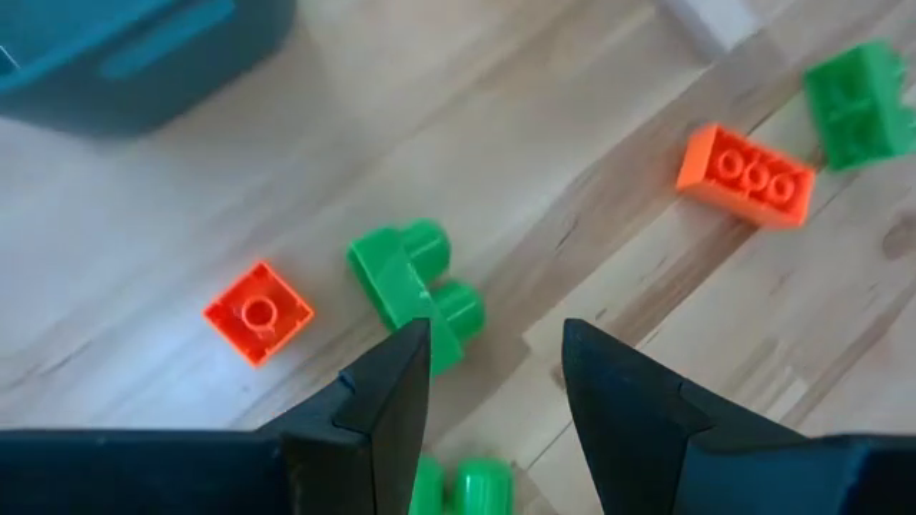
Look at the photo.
The hand-frame displacement from the fingertips to the green block @ x=853, y=86 is 20.4 centimeters right, 6.0 centimeters up and 17.3 centimeters forward.
The side offset from the fingertips to the red-orange cube @ x=259, y=314 works out to 9.2 centimeters left.
The forward distance from the fingertips along the gripper's axis to the red-orange cube @ x=259, y=314 is 7.3 centimeters.
